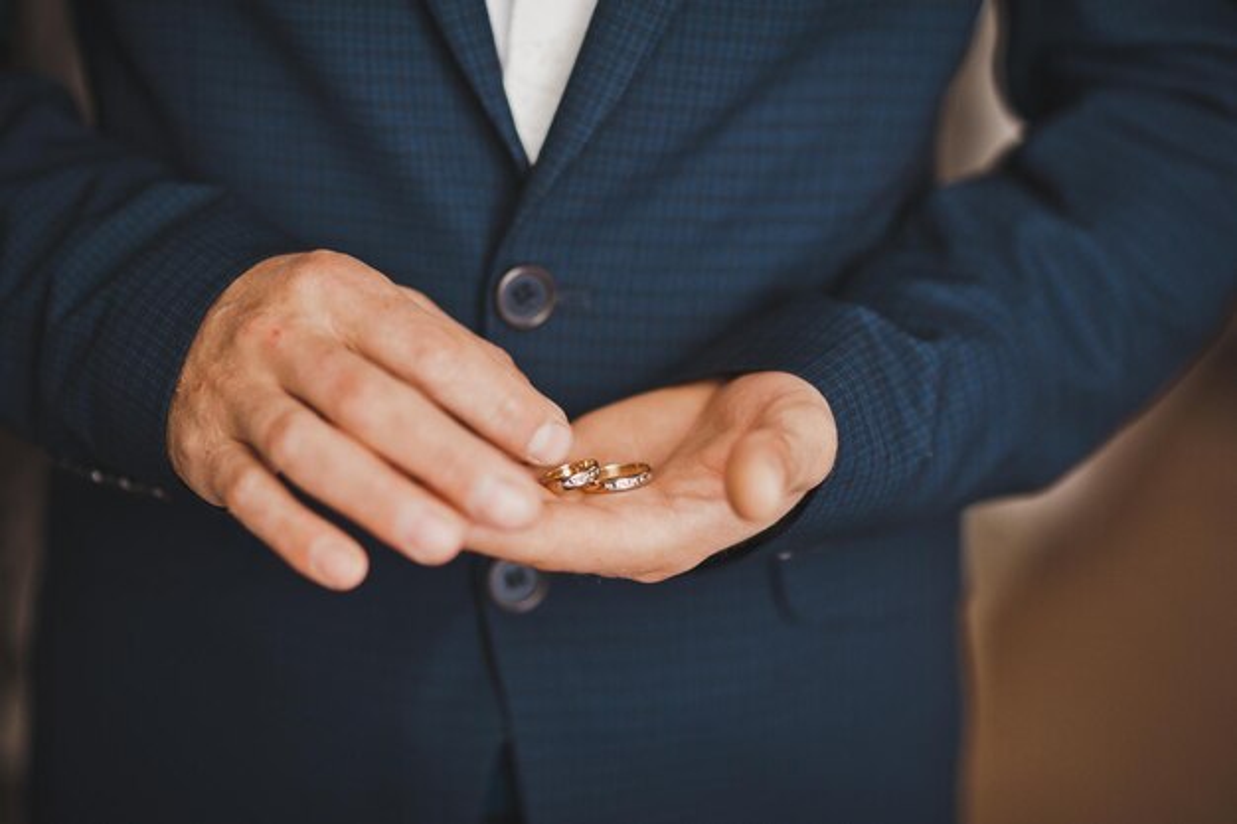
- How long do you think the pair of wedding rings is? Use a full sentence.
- The span of the pair of wedding rings along its longest direction is 37 mm.
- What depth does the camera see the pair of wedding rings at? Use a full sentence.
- From where the picture was taken, the pair of wedding rings is about 565 mm away.
